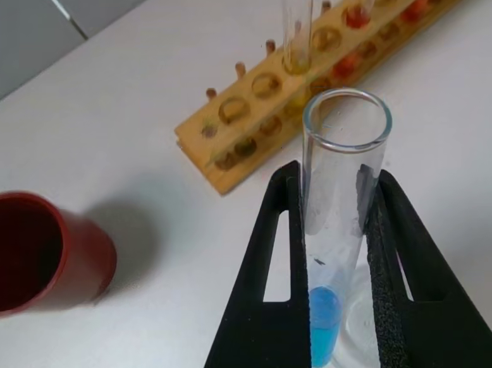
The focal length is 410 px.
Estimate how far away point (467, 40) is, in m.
0.40
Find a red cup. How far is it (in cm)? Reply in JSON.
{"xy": [28, 252], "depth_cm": 33.4}
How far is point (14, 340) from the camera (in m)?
0.34
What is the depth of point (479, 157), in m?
0.37
